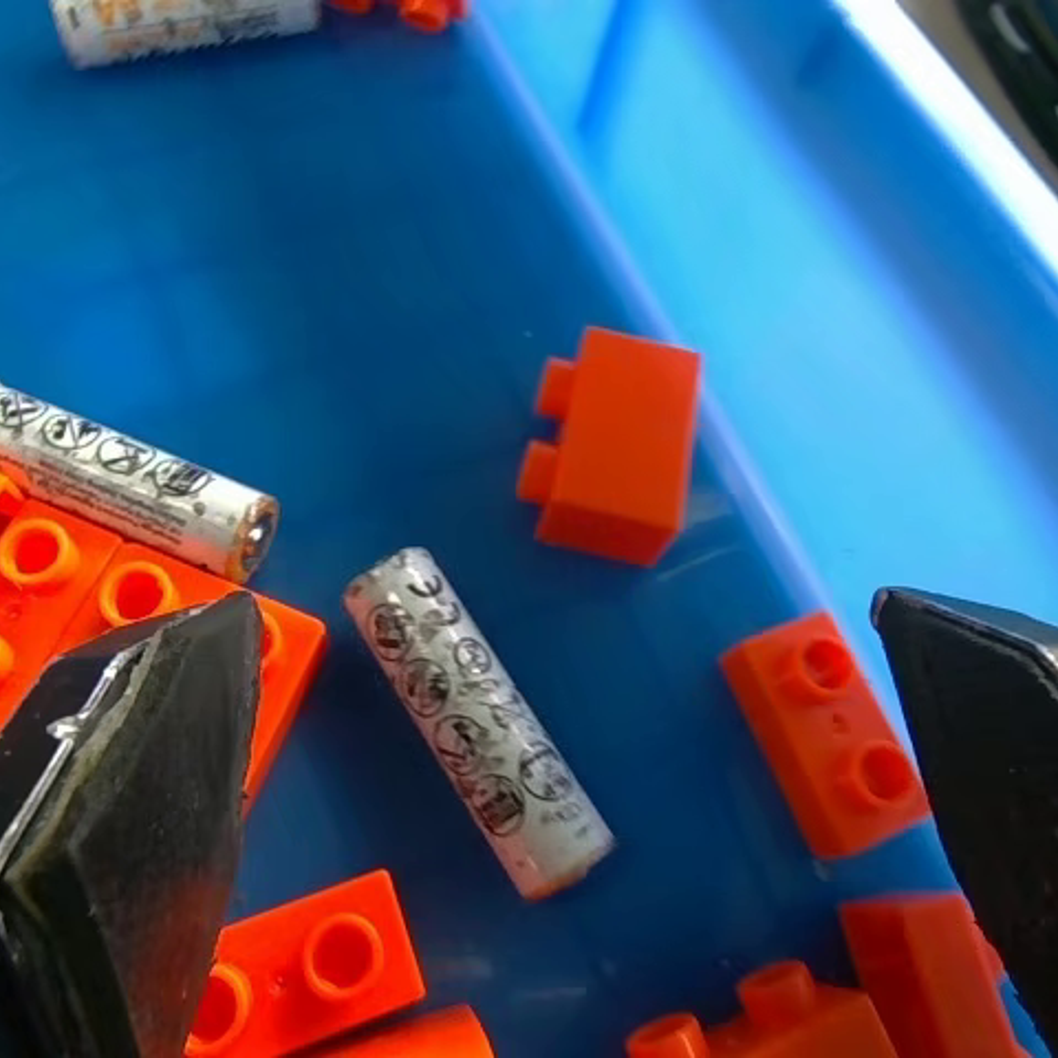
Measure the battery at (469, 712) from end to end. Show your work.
Real span: about 4.8 cm
Opposite edges: (375, 565), (577, 881)
Apparent span = sqrt((577 - 375)^2 + (881 - 565)^2) = 375 px
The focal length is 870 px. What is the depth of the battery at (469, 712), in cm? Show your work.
Depth = focal length * real span / apparent span = 870 * 4.8 / 375 = 11.1 cm
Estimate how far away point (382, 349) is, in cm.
14.7
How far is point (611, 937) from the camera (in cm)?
11.3
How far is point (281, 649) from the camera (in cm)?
11.7
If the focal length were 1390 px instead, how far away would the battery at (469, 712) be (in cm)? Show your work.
Depth = focal length * real span / apparent span = 1390 * 4.8 / 375 = 17.8 cm
